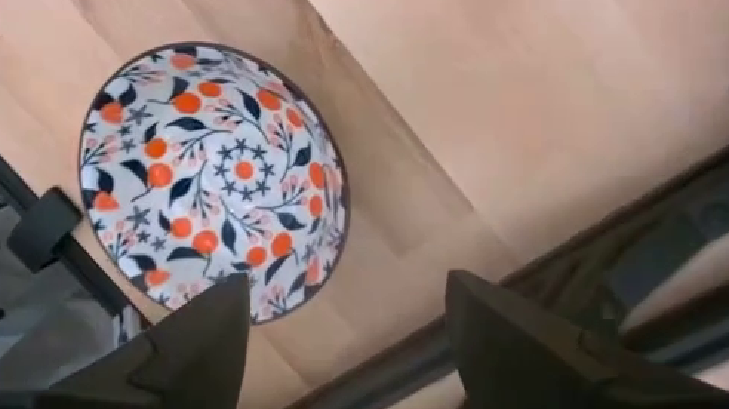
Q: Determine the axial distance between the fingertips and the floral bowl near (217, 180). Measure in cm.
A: 13.6 cm
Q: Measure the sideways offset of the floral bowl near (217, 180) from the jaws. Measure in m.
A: Left by 0.055 m
